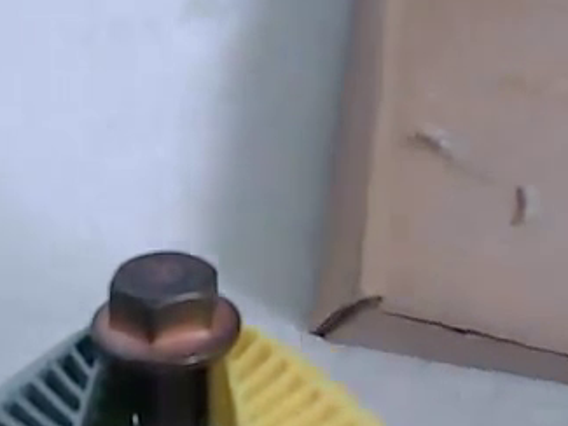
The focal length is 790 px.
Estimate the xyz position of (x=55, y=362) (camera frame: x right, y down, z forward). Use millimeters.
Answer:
(-31, 20, 106)

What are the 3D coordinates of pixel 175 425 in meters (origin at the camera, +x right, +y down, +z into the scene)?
(-0.015, 0.030, 0.110)

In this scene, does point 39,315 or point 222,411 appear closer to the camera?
point 222,411

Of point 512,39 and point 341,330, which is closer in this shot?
point 341,330

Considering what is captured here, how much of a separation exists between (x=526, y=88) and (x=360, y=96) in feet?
0.184

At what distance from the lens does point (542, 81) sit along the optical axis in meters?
0.215

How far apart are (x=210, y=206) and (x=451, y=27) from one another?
81 mm

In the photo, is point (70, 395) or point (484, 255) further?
point (484, 255)

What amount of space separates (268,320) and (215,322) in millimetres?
82

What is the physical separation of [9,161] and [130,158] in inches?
1.20

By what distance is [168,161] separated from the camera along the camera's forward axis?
0.653 feet

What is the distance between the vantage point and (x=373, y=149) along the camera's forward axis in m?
0.155

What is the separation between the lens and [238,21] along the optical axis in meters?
0.215

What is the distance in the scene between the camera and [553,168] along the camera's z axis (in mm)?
208

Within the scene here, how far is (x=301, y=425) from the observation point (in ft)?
0.325

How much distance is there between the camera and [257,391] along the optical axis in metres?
0.104

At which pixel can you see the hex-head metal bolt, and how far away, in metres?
(166,318), 0.104 metres

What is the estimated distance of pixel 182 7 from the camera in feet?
0.701
